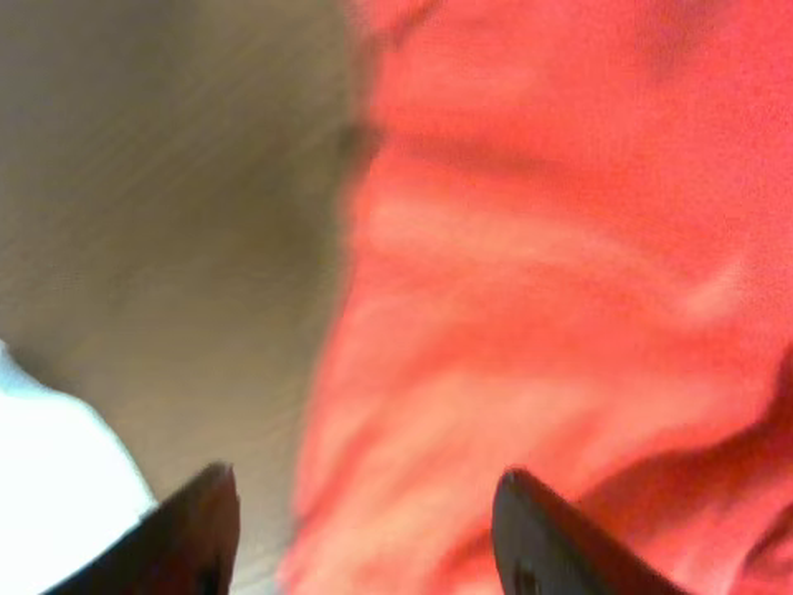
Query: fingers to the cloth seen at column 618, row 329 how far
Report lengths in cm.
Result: 10.6 centimetres
